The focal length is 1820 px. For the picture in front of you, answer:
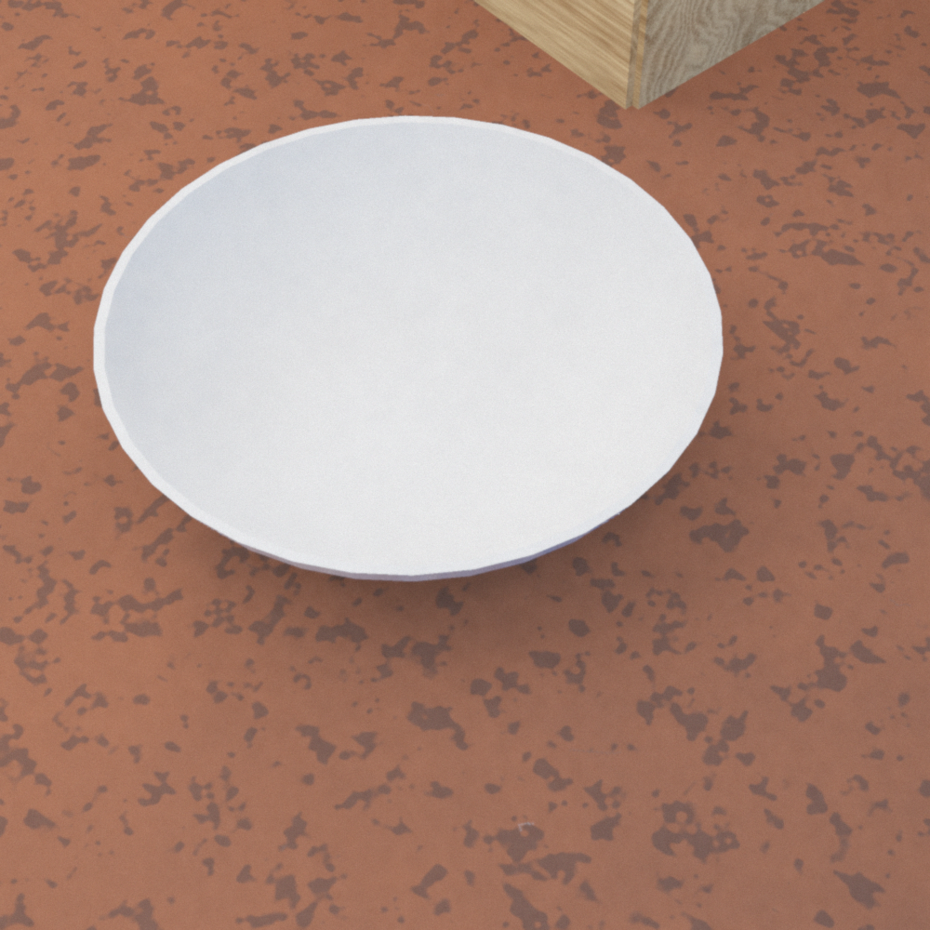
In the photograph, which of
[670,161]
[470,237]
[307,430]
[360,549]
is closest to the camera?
[360,549]

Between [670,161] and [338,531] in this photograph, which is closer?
[338,531]

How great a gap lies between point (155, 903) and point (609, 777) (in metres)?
0.12

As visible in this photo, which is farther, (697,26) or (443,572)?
(697,26)

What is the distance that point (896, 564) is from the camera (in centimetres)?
52.4

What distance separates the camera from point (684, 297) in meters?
0.55

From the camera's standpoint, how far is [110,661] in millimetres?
504

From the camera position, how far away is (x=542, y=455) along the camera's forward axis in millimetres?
545

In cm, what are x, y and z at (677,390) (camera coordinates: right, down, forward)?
(6.2, -2.2, 52.9)

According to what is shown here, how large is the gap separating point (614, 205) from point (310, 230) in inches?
3.86

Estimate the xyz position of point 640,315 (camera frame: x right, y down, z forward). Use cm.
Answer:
(5.4, -4.6, 55.8)

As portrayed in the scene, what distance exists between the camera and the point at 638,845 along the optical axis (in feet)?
1.53

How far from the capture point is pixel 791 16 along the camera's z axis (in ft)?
2.24

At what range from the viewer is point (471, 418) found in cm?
55.4

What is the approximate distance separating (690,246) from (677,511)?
0.08m

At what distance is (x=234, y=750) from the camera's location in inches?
19.13

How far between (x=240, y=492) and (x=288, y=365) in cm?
5.9
